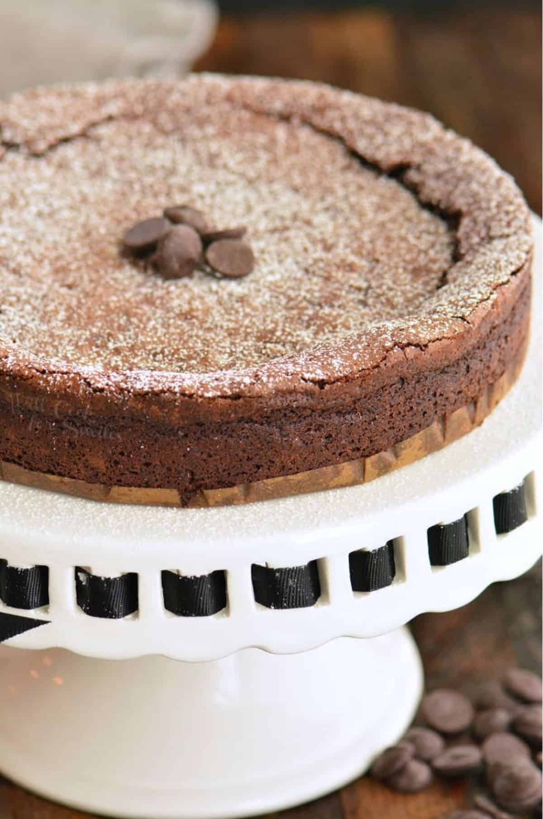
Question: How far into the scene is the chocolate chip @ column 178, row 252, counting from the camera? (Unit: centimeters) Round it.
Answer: It's about 53 centimeters away.

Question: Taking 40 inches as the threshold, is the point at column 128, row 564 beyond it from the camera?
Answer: No

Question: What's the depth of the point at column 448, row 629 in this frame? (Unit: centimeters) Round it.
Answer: I'd estimate 64 centimeters.

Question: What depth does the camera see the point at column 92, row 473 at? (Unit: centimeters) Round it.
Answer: Roughly 48 centimeters.

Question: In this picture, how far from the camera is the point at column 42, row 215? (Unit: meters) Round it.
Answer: I'd estimate 0.57 meters.

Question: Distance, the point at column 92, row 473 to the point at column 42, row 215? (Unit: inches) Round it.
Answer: That's roughly 5 inches.

